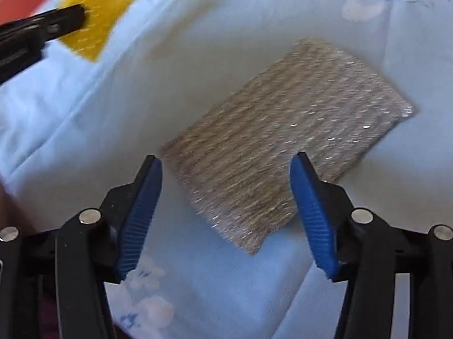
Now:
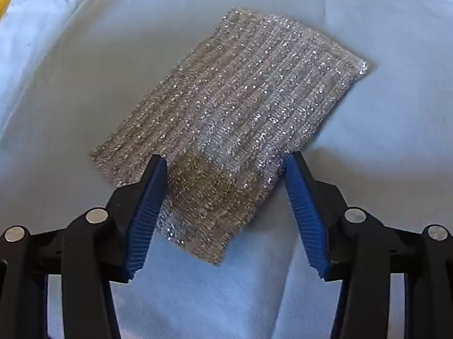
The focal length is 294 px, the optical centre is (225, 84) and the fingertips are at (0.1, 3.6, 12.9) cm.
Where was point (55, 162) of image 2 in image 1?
[126, 146]
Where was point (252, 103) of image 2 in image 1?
[307, 127]
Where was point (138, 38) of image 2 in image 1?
[215, 49]
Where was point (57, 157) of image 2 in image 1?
[129, 141]
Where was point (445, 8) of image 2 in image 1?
out of view
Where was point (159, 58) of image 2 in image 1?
[232, 72]
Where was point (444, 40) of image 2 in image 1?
out of view
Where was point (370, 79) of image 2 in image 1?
[412, 122]
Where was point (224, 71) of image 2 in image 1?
[289, 95]
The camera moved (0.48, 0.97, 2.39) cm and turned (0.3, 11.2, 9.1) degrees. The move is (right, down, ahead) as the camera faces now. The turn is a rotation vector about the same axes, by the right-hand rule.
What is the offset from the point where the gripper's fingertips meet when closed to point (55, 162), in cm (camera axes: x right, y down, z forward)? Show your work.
In image 1: (126, 146)
Lens distortion: too large to triangulate
Estimated depth ≈ 14.4 cm
Right of the camera ≈ -9.8 cm
Down from the camera ≈ 4.5 cm
Offset = (right, down, depth) − fingertips = (-9.8, 4.5, 14.4) − (0.1, 3.6, 12.9) = (-9.9, 0.9, 1.5) cm
Would closing now pinch that exact spot? no
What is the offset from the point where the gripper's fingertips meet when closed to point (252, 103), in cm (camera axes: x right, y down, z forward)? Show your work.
In image 1: (307, 127)
Lens distortion: too large to triangulate
Estimated depth ≈ 14.3 cm
Right of the camera = (x − centre x) × depth ÷ focal length = (252 − 225) × 14.3 ÷ 294 = 1.3 cm
Down from the camera = (y − centre y) × depth ÷ focal length = (103 − 84) × 14.3 ÷ 294 = 0.9 cm
Offset = (right, down, depth) − fingertips = (1.3, 0.9, 14.3) − (0.1, 3.6, 12.9) = (1.2, -2.7, 1.4) cm
Would closing now pinch that exact spot? no
